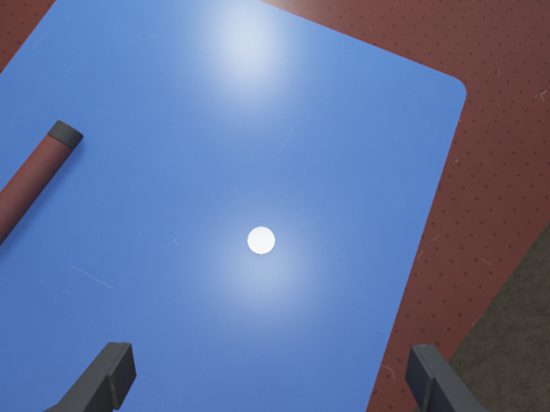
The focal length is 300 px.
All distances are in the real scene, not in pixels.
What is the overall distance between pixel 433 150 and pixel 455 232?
6.6 centimetres

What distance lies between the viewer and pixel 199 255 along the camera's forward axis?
0.700 ft

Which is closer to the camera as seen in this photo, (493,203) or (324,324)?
(324,324)

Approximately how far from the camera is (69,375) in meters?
0.193

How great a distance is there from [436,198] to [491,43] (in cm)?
15.9

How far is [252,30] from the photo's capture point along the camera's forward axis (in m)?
0.257

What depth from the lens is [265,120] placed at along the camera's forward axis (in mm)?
239

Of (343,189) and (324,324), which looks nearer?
(324,324)

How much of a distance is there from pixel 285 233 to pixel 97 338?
0.146 meters

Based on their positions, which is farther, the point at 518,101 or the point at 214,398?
the point at 518,101

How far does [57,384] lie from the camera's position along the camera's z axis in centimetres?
19.2

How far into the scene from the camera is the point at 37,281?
0.673 ft

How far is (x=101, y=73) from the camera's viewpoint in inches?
9.56

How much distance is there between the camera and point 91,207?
0.715 feet

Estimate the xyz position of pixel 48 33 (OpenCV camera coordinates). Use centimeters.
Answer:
(-19.0, -14.5, 24.9)

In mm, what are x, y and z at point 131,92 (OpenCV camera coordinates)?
(-116, -92, 240)

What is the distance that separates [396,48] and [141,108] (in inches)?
8.75

